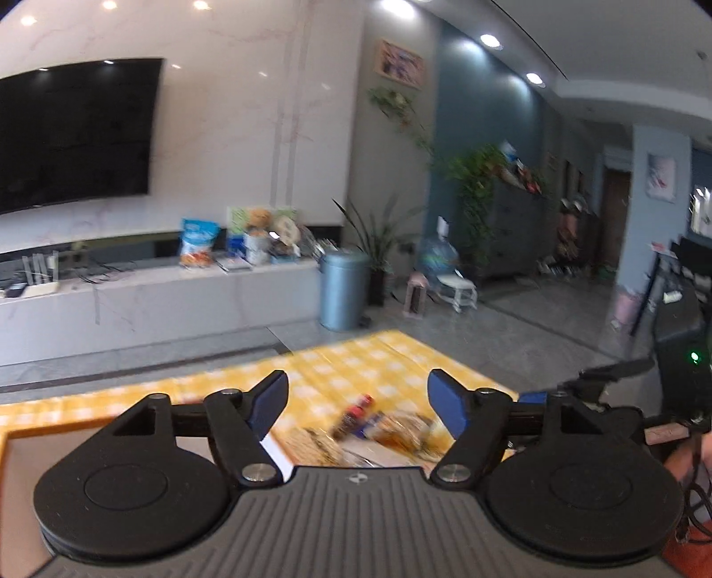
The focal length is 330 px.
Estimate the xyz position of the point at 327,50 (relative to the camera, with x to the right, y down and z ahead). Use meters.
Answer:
(-0.177, -1.492, 1.610)

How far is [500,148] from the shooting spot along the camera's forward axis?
2731mm

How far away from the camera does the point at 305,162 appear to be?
5.899 feet

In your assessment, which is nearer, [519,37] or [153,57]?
[153,57]

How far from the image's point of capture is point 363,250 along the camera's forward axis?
215.2 centimetres

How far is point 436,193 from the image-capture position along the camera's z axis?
2.46 metres

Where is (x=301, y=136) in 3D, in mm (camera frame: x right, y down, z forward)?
(-318, -912, 1728)

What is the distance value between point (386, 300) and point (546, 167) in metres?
3.09

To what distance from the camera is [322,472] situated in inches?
2.41

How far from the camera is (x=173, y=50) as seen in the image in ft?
3.69

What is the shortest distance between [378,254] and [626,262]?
11.926ft

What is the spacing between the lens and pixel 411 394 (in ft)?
1.81

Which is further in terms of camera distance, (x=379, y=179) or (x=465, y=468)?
(x=379, y=179)

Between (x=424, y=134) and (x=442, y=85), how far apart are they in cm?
50.6

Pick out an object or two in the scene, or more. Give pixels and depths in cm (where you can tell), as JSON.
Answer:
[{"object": "orange box", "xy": [14, 438]}, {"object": "counter", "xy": [356, 360], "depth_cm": 64.8}, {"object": "blue bin", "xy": [343, 289], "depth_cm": 167.6}, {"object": "big black TV", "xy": [76, 134]}]

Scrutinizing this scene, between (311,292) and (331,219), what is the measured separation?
0.52 metres

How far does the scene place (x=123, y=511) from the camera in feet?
0.13

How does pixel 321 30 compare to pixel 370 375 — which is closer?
pixel 370 375
